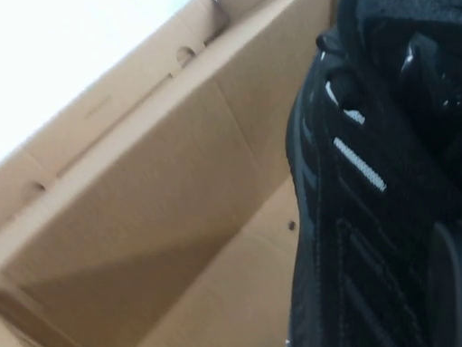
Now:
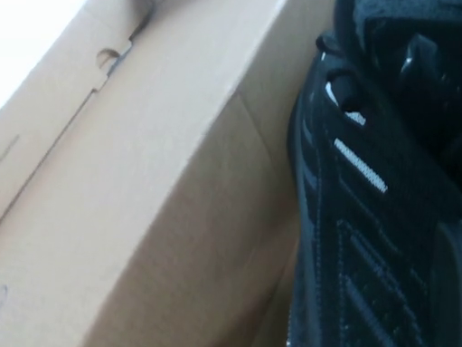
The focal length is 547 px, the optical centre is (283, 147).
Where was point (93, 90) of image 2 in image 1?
[169, 75]
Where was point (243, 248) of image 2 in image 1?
[210, 189]
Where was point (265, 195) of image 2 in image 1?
[235, 158]
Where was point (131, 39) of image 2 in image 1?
[205, 43]
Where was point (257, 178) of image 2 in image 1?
[227, 143]
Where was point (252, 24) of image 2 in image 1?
[242, 39]
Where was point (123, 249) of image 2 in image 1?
[114, 156]
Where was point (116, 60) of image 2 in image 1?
[191, 56]
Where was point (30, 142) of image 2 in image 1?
[117, 102]
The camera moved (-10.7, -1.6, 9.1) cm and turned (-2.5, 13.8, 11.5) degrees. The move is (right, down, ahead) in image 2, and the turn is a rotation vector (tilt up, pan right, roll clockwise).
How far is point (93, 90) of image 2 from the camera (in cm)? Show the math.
In image 1: (169, 75)
Lens distortion: small
With the camera's turn undone = (169, 75) rotated by (2.5, -13.8, -11.5) degrees = (5, 84)
Parallax in x = 5 - 93 = -88 px
Pixels from centre = 5 - 283 = -278 px
Depth = (focal length * move right - pixels from centre * move ahead) / parallax = (547 * (-10.7) - (-278) * 9.1) / (-88) = (-5852.9 - (-2529.8)) / (-88) = -3323.1 / (-88) = 37.8 cm
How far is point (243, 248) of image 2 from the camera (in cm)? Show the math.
In image 1: (210, 189)
Lens distortion: small
With the camera's turn undone = (210, 189) rotated by (2.5, -13.8, -11.5) degrees = (78, 195)
Parallax in x = 78 - 243 = -165 px
Pixels from centre = 78 - 283 = -205 px
Depth = (focal length * move right - pixels from centre * move ahead) / parallax = (547 * (-10.7) - (-205) * 9.1) / (-165) = (-5852.9 - (-1865.5)) / (-165) = -3987.4 / (-165) = 24.2 cm
